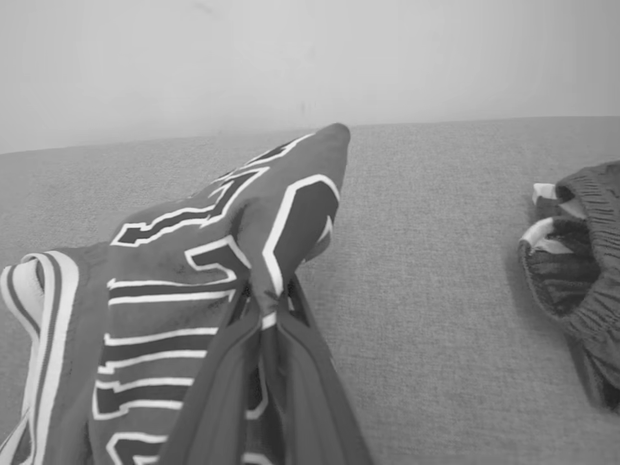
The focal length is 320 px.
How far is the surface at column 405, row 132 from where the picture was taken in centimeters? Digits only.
32.5
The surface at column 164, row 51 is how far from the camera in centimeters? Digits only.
53.0
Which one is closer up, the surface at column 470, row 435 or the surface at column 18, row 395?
surface at column 470, row 435
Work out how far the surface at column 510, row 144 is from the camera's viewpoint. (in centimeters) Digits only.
29.1
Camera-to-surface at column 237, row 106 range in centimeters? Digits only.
60.5
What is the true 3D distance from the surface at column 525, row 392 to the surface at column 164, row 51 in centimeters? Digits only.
65.0
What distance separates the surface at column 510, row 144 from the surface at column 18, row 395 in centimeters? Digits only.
43.0
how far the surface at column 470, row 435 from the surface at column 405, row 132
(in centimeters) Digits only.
25.8
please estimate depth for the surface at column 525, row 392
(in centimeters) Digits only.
16.7
